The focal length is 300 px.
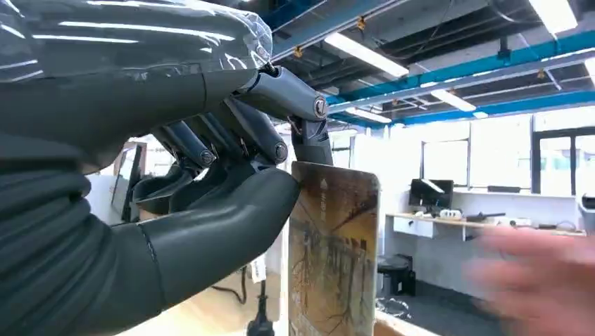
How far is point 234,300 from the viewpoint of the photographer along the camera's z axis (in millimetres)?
578

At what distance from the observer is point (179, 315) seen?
1.663 ft

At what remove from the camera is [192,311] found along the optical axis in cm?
52.4

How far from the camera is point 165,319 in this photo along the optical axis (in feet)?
1.624

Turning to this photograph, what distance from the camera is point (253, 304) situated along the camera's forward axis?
1.826 ft
